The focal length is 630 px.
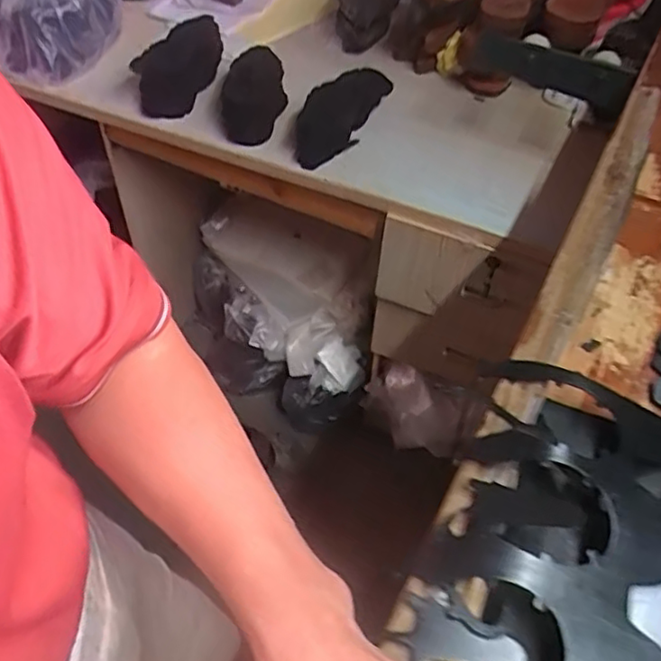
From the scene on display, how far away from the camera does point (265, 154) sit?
1023 millimetres

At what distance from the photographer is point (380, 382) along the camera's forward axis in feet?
4.540

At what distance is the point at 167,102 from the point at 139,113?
0.065m

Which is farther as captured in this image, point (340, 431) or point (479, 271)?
point (340, 431)

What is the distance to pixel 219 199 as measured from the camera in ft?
5.197

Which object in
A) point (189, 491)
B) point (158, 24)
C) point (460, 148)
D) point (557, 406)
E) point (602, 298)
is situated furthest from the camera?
point (158, 24)

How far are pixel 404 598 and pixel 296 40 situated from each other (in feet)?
4.256

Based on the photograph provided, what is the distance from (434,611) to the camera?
0.365 metres

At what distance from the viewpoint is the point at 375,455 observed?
144.2cm

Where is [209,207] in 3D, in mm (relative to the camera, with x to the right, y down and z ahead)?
(-308, -312, 1597)

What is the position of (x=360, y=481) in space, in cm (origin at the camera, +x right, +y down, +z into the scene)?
(6.9, 35.2, 145.5)

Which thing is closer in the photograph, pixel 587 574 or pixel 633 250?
pixel 587 574

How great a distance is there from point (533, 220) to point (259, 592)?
2.857 ft

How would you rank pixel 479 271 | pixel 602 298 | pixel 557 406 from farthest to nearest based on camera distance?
pixel 479 271
pixel 602 298
pixel 557 406

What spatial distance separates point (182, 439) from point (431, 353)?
34.13 inches

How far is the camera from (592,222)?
0.603 m

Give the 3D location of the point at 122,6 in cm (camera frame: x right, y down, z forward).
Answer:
(-41.0, -63.7, 123.5)

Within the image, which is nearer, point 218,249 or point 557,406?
point 557,406

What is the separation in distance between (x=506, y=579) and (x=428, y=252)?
70.0cm

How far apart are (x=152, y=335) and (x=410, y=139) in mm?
874

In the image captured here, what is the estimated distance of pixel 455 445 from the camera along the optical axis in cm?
131.3

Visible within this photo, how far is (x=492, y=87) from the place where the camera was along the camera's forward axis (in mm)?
1182

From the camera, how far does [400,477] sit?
141.4cm
